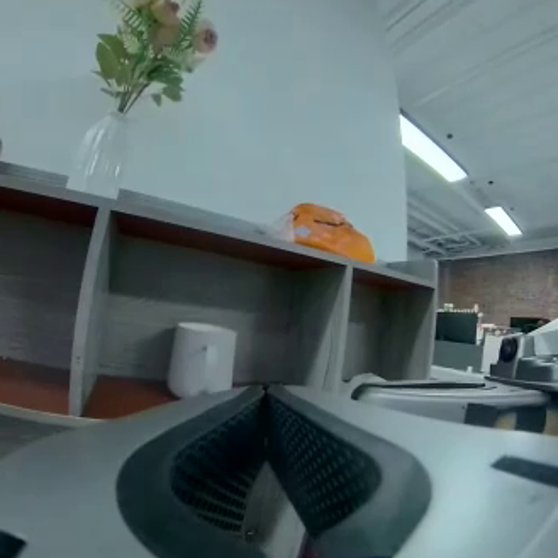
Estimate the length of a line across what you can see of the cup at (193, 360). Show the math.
Actual span ≈ 8.1 cm
Opposite edges: (170, 358), (233, 364)
Span in pixels = √((233 - 170)² + (364 - 358)²) = 63 px
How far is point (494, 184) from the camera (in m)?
2.721
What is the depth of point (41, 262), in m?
0.276
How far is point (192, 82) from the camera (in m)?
0.415
